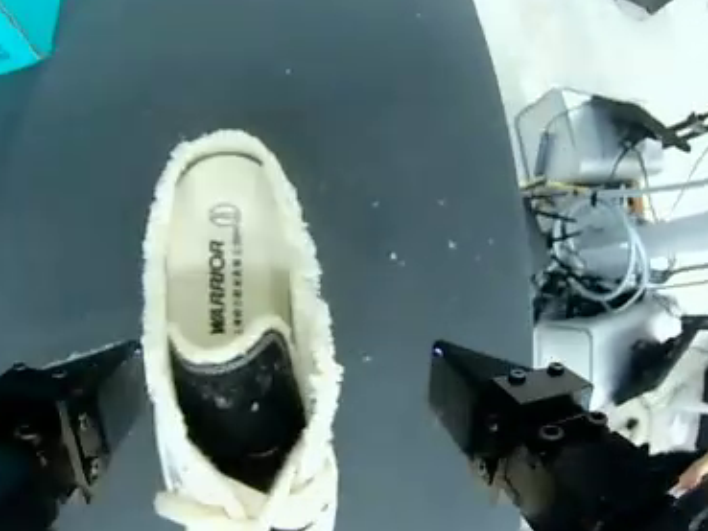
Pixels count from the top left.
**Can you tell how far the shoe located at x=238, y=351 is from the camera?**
approx. 16.5 centimeters

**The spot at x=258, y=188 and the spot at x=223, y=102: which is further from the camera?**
the spot at x=223, y=102

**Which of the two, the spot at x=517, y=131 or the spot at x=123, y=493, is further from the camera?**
the spot at x=517, y=131

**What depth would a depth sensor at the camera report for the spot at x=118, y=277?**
approx. 21.6 centimeters

